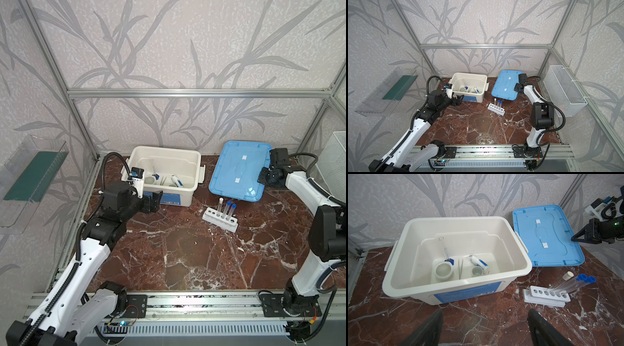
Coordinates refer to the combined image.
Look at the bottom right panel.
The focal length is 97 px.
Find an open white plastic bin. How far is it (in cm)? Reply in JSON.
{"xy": [512, 248], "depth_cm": 31.4}
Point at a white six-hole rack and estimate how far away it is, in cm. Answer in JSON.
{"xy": [540, 300], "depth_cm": 36.3}
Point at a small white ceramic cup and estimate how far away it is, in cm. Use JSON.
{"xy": [477, 271], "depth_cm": 40.5}
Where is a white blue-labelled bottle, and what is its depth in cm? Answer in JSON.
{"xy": [479, 263], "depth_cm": 40.7}
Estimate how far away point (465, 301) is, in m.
0.344
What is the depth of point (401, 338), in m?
0.269
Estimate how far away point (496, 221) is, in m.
0.375
